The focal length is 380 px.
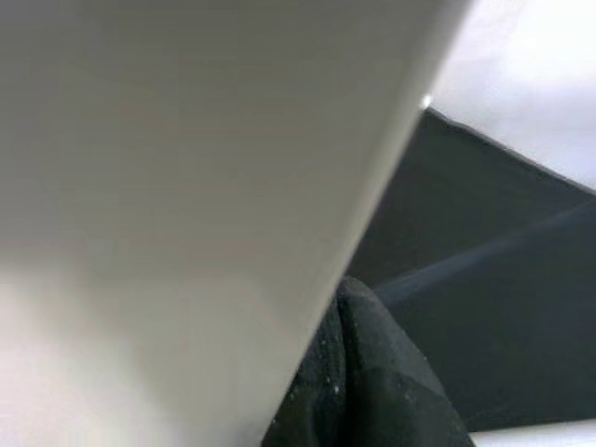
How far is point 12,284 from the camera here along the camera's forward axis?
9.7cm

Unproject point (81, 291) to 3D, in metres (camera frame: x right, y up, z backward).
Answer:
(-0.057, -0.018, -0.098)

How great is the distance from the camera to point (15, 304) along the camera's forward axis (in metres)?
0.095

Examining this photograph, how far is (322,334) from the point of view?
6.8cm

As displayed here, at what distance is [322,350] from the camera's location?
6.6 centimetres

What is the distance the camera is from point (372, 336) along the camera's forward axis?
0.230 feet

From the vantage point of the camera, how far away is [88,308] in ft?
0.318

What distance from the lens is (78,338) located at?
0.308 feet

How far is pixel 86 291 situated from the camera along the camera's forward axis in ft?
0.322

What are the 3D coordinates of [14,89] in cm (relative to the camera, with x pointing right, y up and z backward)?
(-7.9, 3.7, -10.4)

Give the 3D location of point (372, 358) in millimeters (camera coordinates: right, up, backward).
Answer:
(14, -26, -72)

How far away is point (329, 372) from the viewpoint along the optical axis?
74 mm
